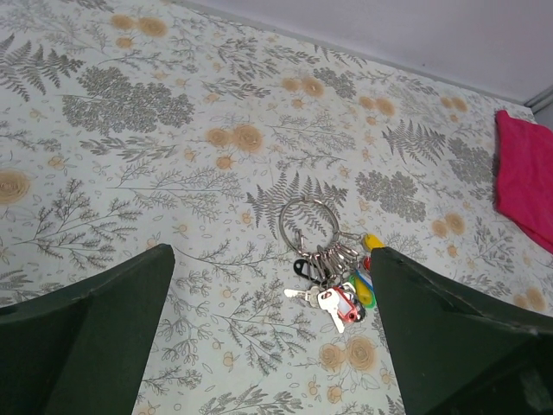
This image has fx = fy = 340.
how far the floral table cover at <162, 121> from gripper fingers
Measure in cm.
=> ~34.4 centimeters
